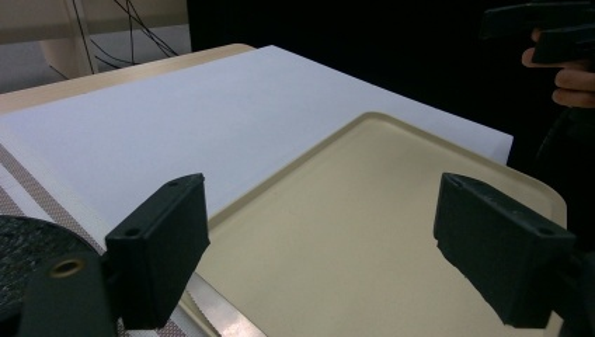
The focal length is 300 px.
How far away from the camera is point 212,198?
0.296 m

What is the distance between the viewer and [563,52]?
0.739 ft

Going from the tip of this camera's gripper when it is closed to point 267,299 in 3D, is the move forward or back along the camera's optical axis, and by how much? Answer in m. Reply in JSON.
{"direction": "forward", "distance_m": 0.109}

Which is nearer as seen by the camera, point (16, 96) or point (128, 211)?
point (128, 211)

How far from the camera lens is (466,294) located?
25.0 centimetres

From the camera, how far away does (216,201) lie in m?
0.293

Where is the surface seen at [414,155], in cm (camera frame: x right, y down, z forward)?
(15.8, -1.7, 40.5)

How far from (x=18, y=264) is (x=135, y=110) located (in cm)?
24.2

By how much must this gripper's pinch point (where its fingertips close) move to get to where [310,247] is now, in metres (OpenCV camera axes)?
(0.002, 0.063, 0.151)

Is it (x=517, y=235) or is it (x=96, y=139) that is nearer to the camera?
(x=517, y=235)

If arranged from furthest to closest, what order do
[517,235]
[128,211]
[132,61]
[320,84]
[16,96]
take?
[132,61] > [320,84] > [16,96] > [128,211] > [517,235]

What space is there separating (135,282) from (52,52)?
4.456 feet

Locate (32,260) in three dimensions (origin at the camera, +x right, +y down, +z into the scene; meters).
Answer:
(-0.178, 0.063, 0.204)

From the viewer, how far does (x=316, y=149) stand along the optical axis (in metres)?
0.372

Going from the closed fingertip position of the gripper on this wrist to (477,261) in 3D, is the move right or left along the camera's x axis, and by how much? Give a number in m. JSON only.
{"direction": "right", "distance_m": 0.038}

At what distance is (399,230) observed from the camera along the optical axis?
0.295 meters

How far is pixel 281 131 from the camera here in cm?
41.2

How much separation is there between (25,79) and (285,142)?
111.2cm

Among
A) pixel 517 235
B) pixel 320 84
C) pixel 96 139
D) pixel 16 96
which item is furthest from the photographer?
pixel 320 84

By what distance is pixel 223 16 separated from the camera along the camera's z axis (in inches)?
45.29

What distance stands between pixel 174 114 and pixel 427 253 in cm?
34.2

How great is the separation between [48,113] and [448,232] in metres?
0.445

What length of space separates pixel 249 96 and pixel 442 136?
0.304 meters

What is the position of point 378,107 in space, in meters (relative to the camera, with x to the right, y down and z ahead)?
(0.140, -0.103, 0.518)

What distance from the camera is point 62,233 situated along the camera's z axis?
0.214m

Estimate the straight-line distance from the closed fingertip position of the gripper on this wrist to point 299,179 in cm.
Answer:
22.1
